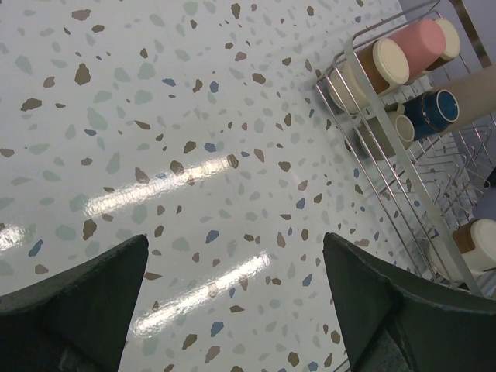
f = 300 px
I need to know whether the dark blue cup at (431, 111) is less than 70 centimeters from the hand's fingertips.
Yep.
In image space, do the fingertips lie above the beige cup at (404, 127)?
Nope.
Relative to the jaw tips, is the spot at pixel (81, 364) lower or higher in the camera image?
Lower.
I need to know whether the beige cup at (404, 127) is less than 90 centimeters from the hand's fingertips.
Yep.
